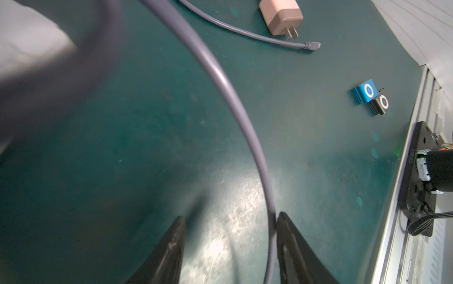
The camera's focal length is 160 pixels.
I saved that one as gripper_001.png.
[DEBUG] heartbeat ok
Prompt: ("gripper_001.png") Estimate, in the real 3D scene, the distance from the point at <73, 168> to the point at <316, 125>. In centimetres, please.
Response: approximately 25.2 cm

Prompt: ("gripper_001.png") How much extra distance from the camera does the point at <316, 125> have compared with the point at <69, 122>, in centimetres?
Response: approximately 9.8 cm

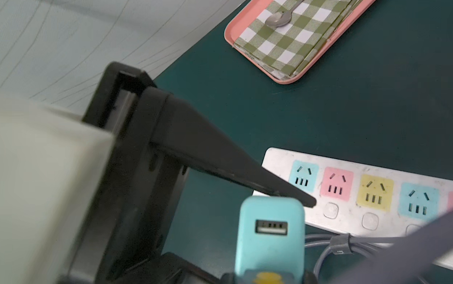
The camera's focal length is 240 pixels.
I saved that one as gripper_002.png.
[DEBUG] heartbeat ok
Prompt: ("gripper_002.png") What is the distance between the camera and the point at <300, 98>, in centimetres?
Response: approximately 38.0 cm

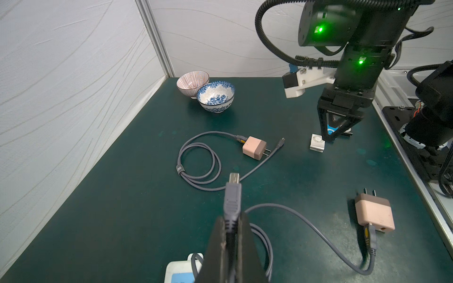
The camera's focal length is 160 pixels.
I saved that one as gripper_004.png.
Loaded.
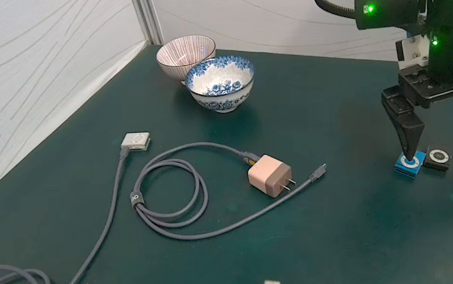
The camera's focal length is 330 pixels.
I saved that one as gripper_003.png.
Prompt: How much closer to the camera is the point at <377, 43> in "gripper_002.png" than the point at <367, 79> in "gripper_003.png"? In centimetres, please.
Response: 21.9 cm

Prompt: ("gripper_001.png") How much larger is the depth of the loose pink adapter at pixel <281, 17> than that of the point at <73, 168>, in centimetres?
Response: approximately 8.6 cm

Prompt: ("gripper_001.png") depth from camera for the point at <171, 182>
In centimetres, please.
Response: approximately 13.1 cm

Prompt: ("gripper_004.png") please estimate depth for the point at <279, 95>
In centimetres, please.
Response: approximately 51.5 cm

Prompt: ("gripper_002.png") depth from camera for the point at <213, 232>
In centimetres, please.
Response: approximately 35.7 cm

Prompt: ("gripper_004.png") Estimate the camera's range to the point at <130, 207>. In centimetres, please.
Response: approximately 34.4 cm

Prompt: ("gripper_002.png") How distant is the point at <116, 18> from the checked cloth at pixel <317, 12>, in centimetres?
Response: approximately 40.5 cm

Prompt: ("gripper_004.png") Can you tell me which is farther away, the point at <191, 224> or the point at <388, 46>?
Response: the point at <191, 224>

